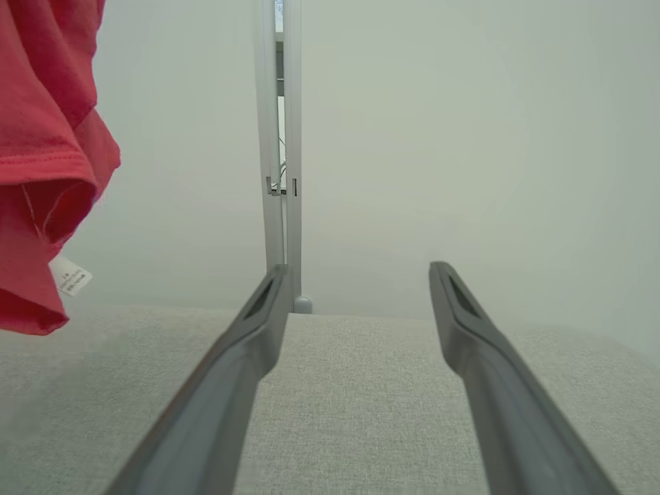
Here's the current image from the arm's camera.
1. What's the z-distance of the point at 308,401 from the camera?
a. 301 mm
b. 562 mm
a
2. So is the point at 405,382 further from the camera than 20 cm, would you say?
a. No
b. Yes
b
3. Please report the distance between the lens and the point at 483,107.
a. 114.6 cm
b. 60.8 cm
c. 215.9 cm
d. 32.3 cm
b
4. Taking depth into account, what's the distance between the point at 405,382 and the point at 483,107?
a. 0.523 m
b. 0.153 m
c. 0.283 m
a
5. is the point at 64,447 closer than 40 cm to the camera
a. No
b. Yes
b
